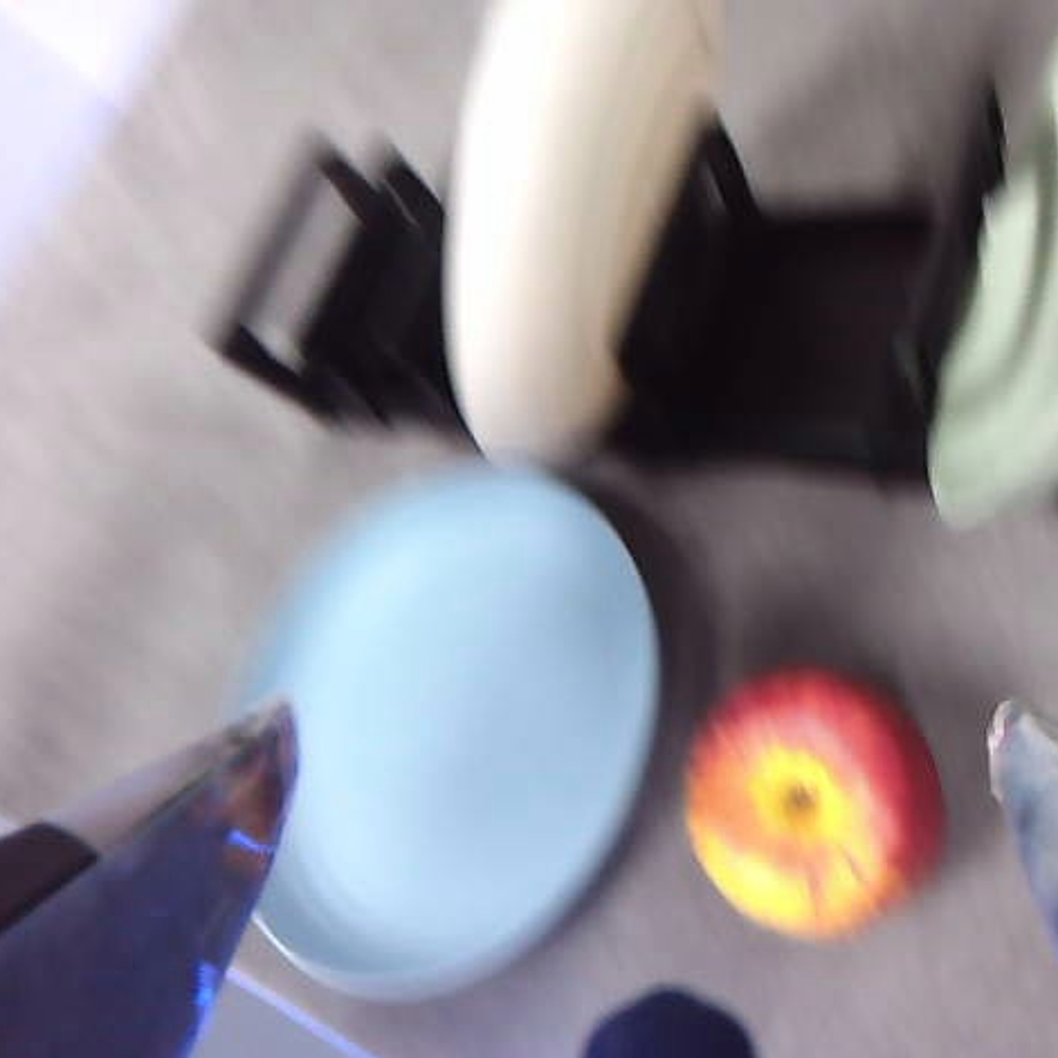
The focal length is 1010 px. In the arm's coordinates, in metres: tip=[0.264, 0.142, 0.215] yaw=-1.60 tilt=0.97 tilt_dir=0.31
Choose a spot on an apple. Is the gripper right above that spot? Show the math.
Apple: at (814, 796)
Spot straight below the gripper: (954, 947)
Gap right in the picture ≈ -0.021 m
Gap up in the picture ≈ 0.030 m
Picture right, in the arm's axes = (cos(yaw), sin(yaw)) = (cos(-1.60), sin(-1.60)) = (-0.029, -1.000)
Picture up, in the arm's axes = (-sin(yaw), cos(yaw)) = (1.000, -0.029)
Move = gap right * picture right + gap up * picture up = -0.021 * (-0.029, -1.000) + 0.030 * (1.000, -0.029) = (0.031, 0.020) m
Goal = tip + move = (0.264, 0.142) + (0.031, 0.020) = (0.295, 0.162) m
Distance to move = sqrt(0.031^2 + 0.020^2) = 0.037 m
Lined up (within 0.02 m)? 0.037 >= 0.02, so no
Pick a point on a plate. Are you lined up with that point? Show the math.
Plate: at (459, 719)
Spot straight below the gripper: (954, 947)
Gap right in the picture ≈ -0.182 m
Gap up in the picture ≈ 0.094 m
Picture right, in the arm's axes = (cos(yaw), sin(yaw)) = (cos(-1.60), sin(-1.60)) = (-0.029, -1.000)
Picture up, in the arm's axes = (-sin(yaw), cos(yaw)) = (1.000, -0.029)
Move = gap right * picture right + gap up * picture up = -0.182 * (-0.029, -1.000) + 0.094 * (1.000, -0.029) = (0.099, 0.179) m
Goal = tip + move = (0.264, 0.142) + (0.099, 0.179) = (0.363, 0.321) m
Distance to move = sqrt(0.099^2 + 0.179^2) = 0.205 m
Lined up (within 0.02 m)? 0.205 >= 0.02, so no
